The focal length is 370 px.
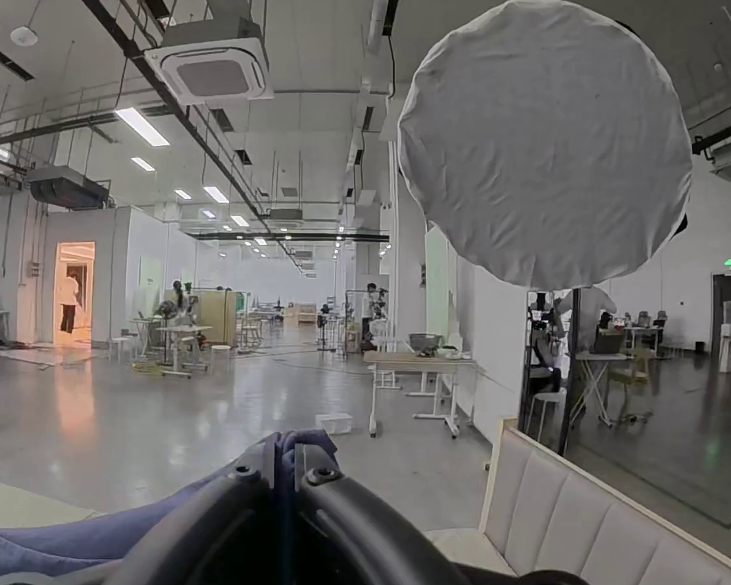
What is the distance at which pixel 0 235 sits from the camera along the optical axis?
488.1 centimetres

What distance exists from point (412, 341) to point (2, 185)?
7937mm

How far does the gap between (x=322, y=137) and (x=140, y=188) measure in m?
4.115

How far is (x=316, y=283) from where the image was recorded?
7774 millimetres

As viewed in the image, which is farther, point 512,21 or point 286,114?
point 286,114

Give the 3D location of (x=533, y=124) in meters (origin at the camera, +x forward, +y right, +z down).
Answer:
(0.836, 0.442, -0.411)

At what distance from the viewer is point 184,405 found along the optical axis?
3703 mm

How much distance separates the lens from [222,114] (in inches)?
264.65

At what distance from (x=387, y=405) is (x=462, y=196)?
11.588 ft

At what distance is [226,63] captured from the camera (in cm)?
269.8

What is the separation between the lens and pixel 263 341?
7095mm

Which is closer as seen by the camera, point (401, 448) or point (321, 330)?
point (401, 448)

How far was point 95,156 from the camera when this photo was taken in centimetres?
601.2

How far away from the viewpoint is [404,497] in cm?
209.8

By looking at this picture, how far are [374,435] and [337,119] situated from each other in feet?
20.509

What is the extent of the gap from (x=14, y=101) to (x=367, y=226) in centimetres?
792.9

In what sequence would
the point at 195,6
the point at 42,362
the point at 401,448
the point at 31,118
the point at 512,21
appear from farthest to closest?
the point at 31,118 > the point at 42,362 > the point at 195,6 > the point at 401,448 > the point at 512,21

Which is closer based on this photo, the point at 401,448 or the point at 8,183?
the point at 401,448

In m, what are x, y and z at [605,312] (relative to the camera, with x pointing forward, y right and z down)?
(3.856, 2.830, 0.227)

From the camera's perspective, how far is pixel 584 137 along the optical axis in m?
0.789

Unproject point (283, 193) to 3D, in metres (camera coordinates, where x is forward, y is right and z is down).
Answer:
(8.038, -1.785, -2.243)

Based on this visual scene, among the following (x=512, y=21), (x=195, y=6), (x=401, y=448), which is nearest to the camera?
(x=512, y=21)

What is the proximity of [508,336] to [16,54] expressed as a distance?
7854 mm
